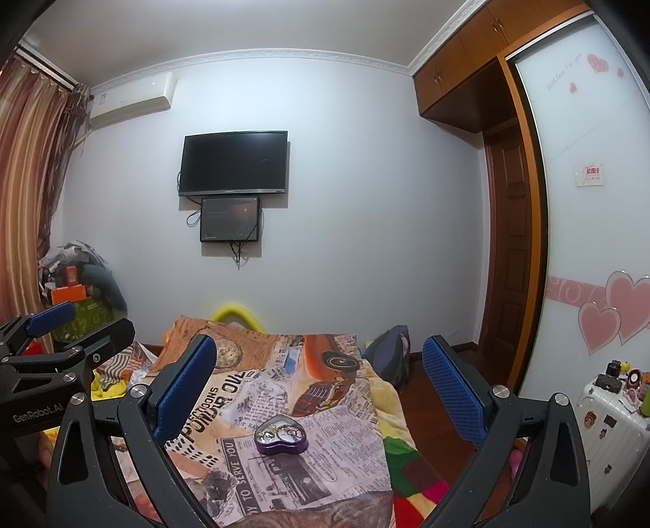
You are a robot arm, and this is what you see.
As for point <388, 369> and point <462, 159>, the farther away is point <462, 159>.
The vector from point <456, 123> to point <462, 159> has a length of 0.33 meters.
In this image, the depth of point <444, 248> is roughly 1.80 meters.
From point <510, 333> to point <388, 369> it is 1.08 meters.
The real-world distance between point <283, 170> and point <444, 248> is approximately 1.34 meters.
